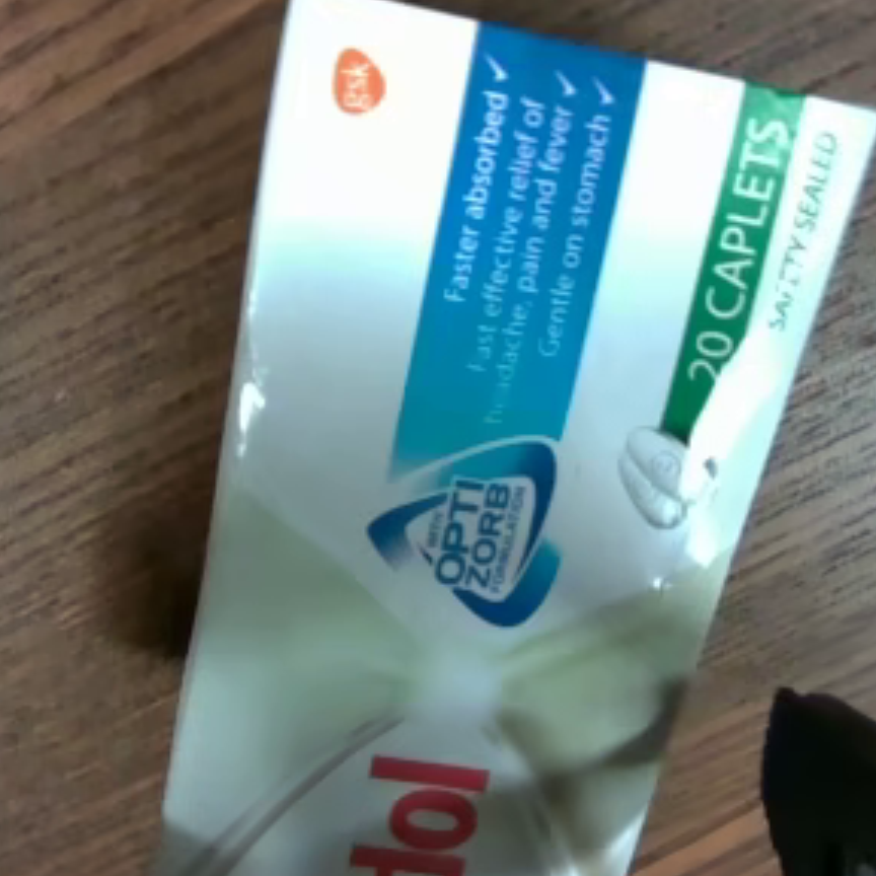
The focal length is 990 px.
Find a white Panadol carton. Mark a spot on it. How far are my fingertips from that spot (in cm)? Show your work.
Where the fingertips would meet: at (393, 733), depth ≈ 9.5 cm
White Panadol carton: at (558, 208), depth ≈ 8.1 cm
Forward = object depth - fingertip depth = 8.1 - 9.5 = -1.4 cm
Right of the fingertips ≈ 1.4 cm
Down from the fingertips ≈ -4.8 cm
Straight-line distance = sqrt(forward^2 + right^2 + down^2) = sqrt((-1.4)^2 + 1.4^2 + (-4.8)^2) = 5.2 cm
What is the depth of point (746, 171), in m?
0.082
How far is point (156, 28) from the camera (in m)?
0.098
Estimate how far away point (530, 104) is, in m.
0.079
